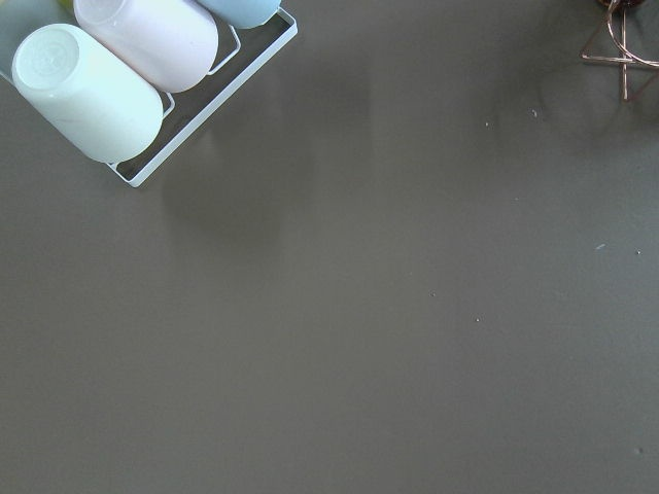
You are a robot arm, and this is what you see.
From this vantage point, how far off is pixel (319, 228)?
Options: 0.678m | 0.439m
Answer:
0.439m
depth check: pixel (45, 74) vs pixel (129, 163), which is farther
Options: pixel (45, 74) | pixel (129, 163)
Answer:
pixel (129, 163)
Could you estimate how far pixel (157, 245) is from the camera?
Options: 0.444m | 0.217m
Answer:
0.444m
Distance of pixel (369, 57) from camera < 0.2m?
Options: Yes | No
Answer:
No
